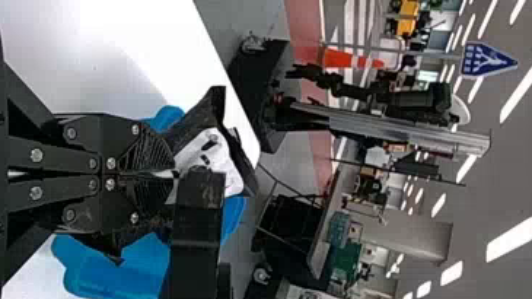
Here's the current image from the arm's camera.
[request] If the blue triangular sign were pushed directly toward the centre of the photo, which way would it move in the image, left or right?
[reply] left
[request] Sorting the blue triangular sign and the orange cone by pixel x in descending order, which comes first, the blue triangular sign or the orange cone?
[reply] the blue triangular sign
